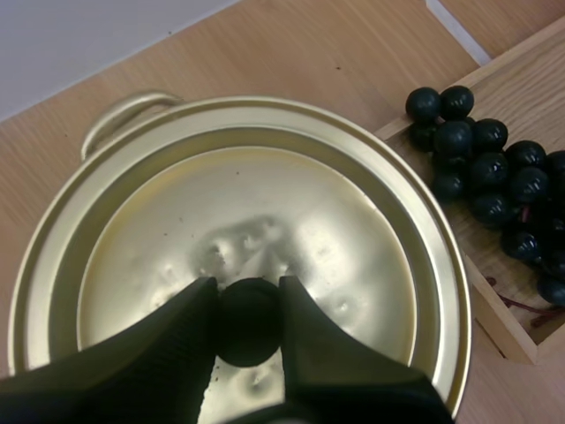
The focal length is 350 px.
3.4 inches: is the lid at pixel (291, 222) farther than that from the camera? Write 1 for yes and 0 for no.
1

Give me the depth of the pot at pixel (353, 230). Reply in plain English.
Roughly 6 inches from the viewpoint.

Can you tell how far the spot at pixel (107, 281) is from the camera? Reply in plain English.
6 inches.

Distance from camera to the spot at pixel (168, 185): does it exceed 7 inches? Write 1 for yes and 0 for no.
0

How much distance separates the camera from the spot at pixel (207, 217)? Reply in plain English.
About 6 inches.

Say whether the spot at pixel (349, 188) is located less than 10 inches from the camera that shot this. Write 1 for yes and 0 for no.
1

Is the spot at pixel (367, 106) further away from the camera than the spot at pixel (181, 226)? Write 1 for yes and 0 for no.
1

